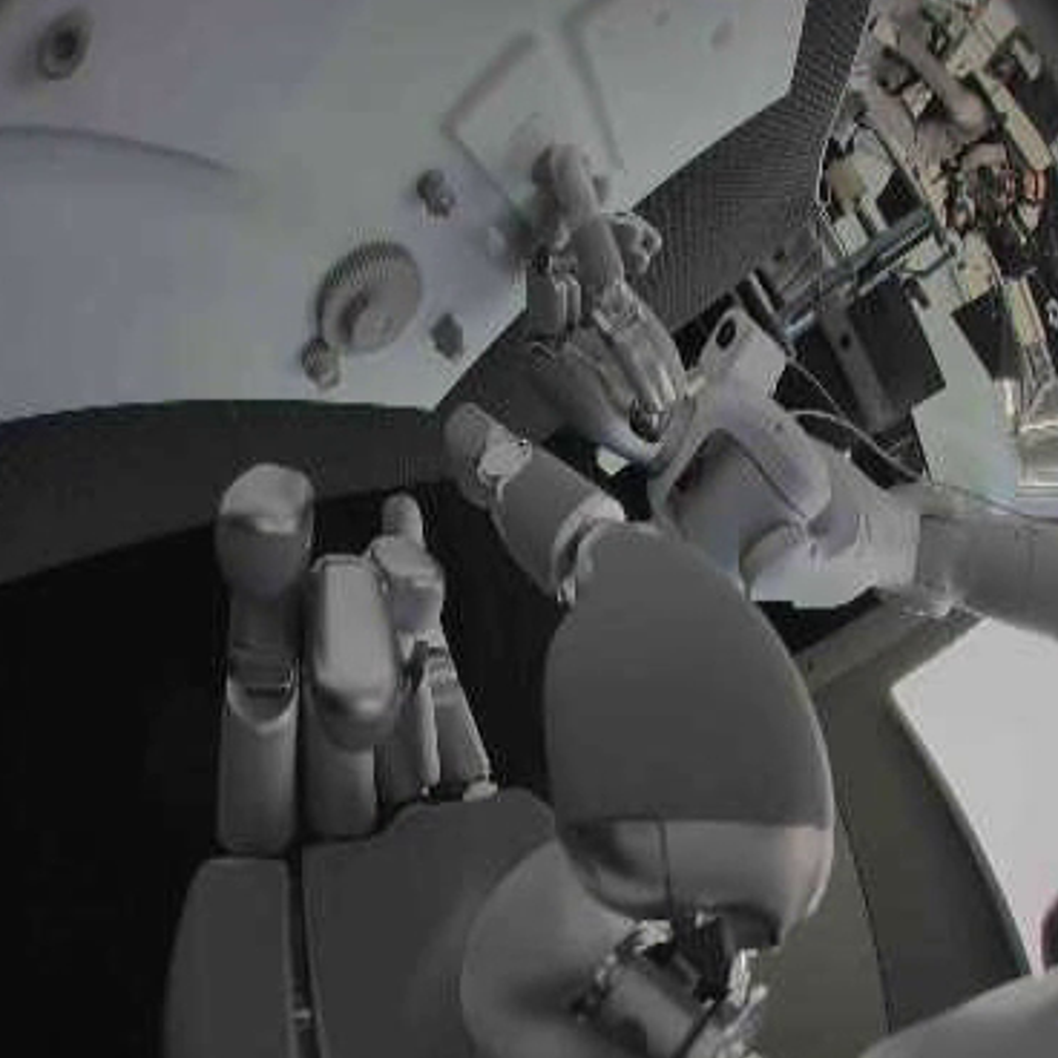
Query: For my lab report, what is the width of the round toothed wheel at (x=366, y=297)?
Result: About 58 mm.
